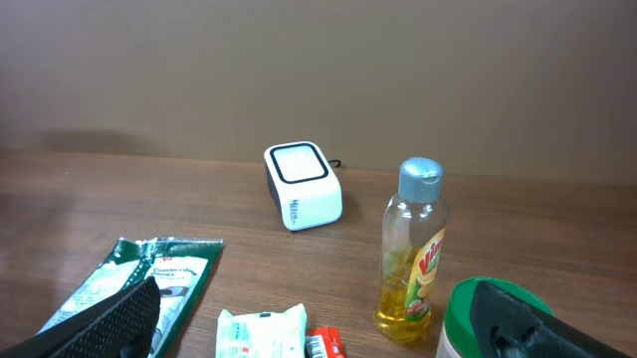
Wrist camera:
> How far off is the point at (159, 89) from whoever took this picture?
652 millimetres, roughly.
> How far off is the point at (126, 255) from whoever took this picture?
401 millimetres, roughly.
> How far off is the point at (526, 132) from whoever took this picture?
543 millimetres, roughly.
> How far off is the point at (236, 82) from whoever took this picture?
610 millimetres, roughly.
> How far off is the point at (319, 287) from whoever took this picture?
350 millimetres, roughly.
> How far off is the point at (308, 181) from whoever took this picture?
448 millimetres, roughly.
